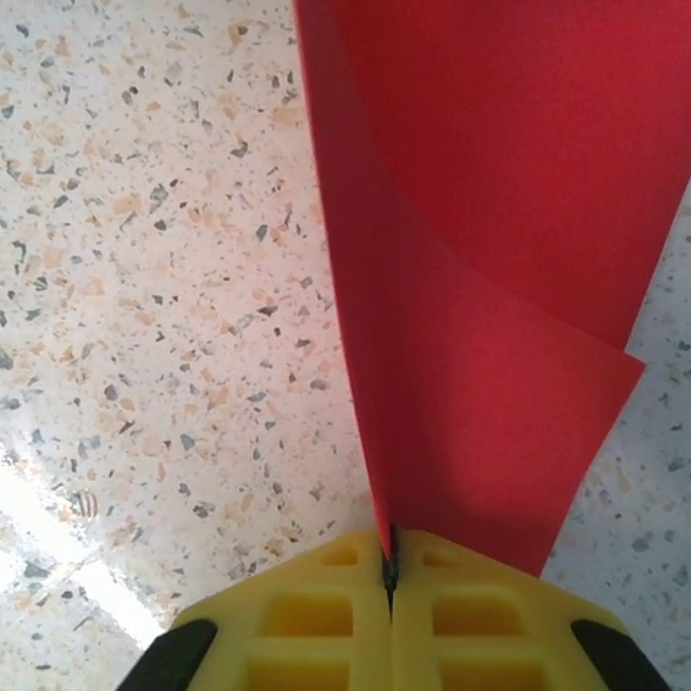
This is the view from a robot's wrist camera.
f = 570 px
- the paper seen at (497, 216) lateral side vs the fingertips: right
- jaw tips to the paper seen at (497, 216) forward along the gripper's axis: 0.042 m
